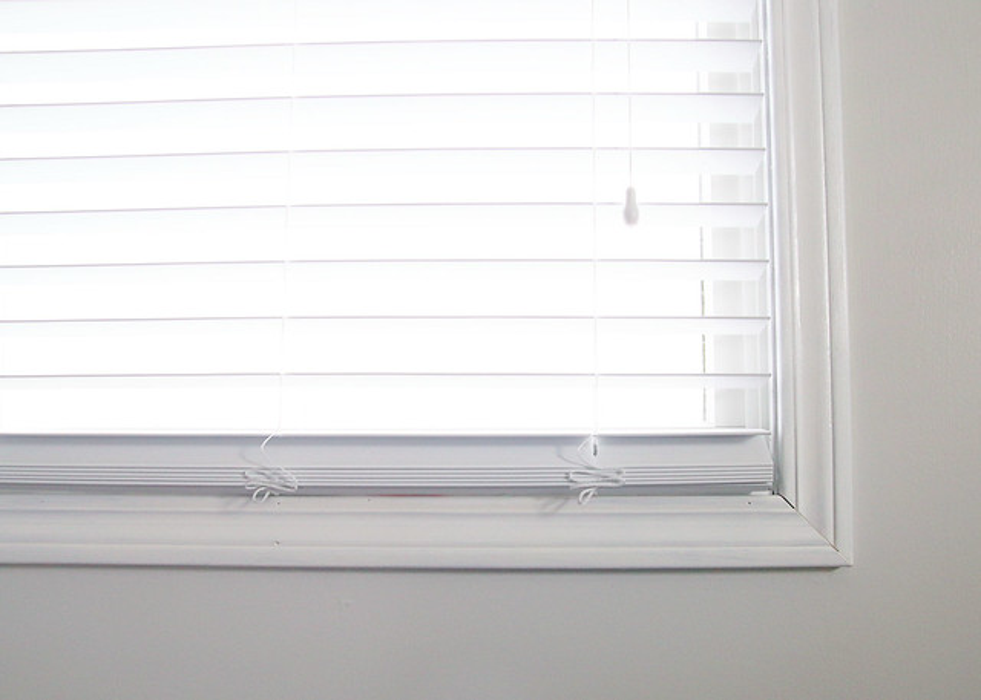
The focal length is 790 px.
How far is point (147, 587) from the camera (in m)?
0.737
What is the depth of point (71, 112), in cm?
76.4
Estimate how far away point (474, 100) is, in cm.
75.2
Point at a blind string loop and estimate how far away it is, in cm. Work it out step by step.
Position in the image: (593, 472)
Edges: (586, 438), (595, 495)
Span in pixels = sqrt((595 - 586)^2 + (495 - 438)^2) = 58 px
True span: about 5.2 cm
Depth = focal length * true span / span in pixels = 790 * 5.2 / 58 = 70.8 cm
